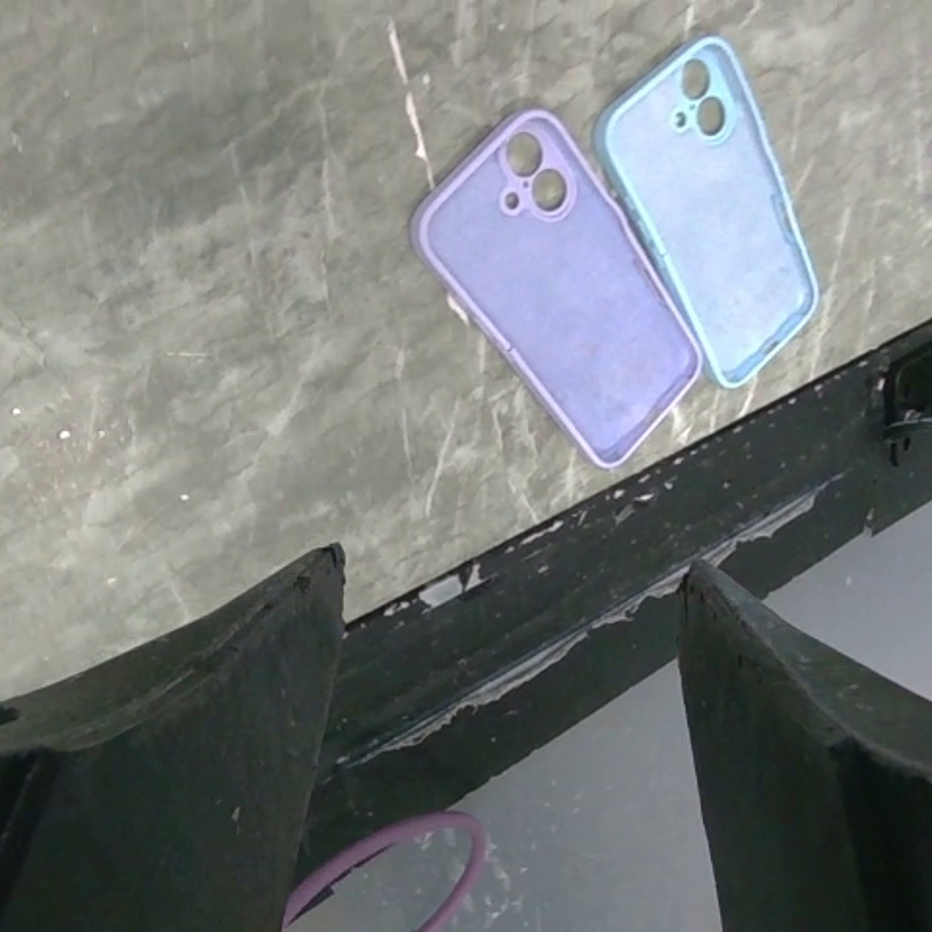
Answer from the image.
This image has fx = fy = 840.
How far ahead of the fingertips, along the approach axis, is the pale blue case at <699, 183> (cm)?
around 25.8 cm

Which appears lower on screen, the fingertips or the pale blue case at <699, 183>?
the fingertips

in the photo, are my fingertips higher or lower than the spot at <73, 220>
lower

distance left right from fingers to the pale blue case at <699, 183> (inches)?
right: 2.9 in

